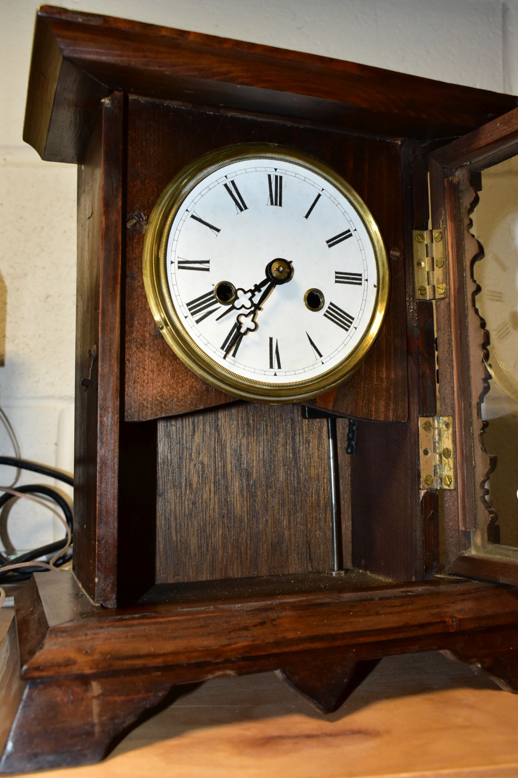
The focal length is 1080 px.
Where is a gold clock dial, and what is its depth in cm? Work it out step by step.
Position in the image: (265, 272)
Edge pixels: (202, 158), (328, 389)
Size in the image = sqrt((328 - 202)^2 + (389 - 158)^2) = 263 px
True size ≈ 15.3 cm
Depth = focal length * true size / size in the image = 1080 * 15.3 / 263 = 62.8 cm
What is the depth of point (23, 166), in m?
0.830
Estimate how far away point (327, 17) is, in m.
0.917
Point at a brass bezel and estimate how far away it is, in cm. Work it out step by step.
Position in the image: (166, 302)
Edge pixels: (189, 164), (308, 397)
Size in the image = sqrt((308 - 189)^2 + (397 - 164)^2) = 262 px
True size ≈ 14.9 cm
Depth = focal length * true size / size in the image = 1080 * 14.9 / 262 = 61.4 cm
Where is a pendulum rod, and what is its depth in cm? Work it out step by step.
Position in the image: (334, 495)
Edge pixels: (331, 416), (337, 572)
Size in the image = sqrt((337 - 331)^2 + (572 - 416)^2) = 156 px
True size ≈ 10.2 cm
Depth = focal length * true size / size in the image = 1080 * 10.2 / 156 = 70.6 cm
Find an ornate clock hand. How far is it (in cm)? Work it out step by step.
Position in the image: (271, 279)
Edge pixels: (216, 320), (290, 263)
Size in the image = sqrt((290 - 216)^2 + (320 - 263)^2) = 93 px
True size ≈ 5.4 cm
Depth = focal length * true size / size in the image = 1080 * 5.4 / 93 = 62.7 cm
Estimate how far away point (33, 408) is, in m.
0.823
